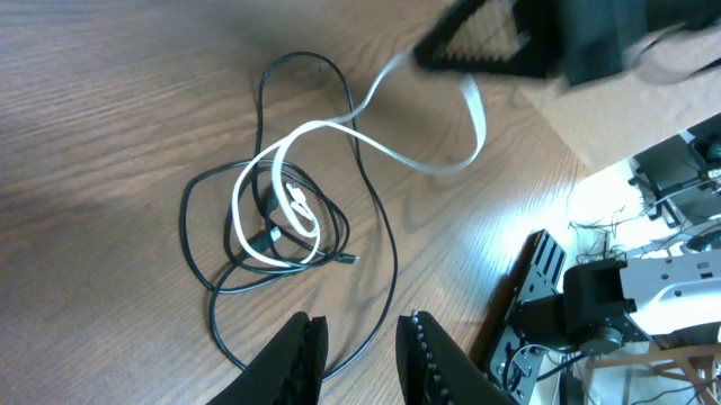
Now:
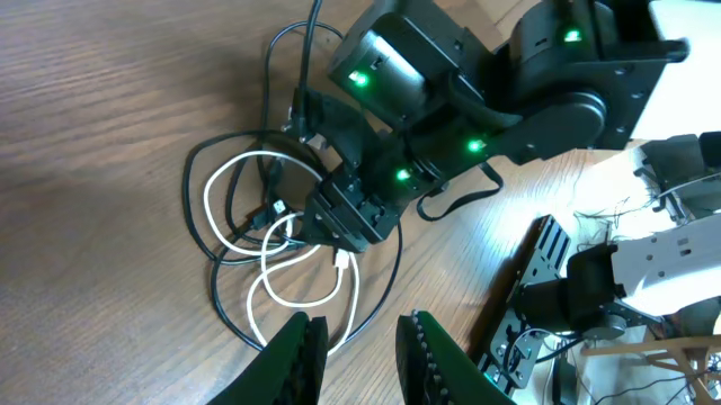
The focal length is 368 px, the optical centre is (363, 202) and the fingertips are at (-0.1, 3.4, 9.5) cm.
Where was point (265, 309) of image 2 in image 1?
[263, 337]
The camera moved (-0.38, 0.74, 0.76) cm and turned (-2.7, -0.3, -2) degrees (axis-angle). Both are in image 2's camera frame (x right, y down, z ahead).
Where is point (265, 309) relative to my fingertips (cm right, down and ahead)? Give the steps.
Same point in image 1: (263, 337)
Lens distortion: small
Without the rotation = (263, 337) rotated by (2.7, 0.3, 2) degrees = (262, 314)
Parallax in y = 314 − 309 = 5 px, too small to triangulate
Depth by eye ≈ 33.3 cm
Right of the camera = (x − centre x) × depth ÷ focal length = (265 − 363) × 33.3 ÷ 368 = -8.9 cm
Down from the camera = (y − centre y) × depth ÷ focal length = (309 − 202) × 33.3 ÷ 368 = 9.7 cm
From the fingertips = (right, down, depth) − fingertips = (-8.9, 9.7, 33.3) − (-0.1, 3.4, 9.5) = (-8.8, 6.3, 23.8) cm
If I closed now, would that point be between the fingertips? no
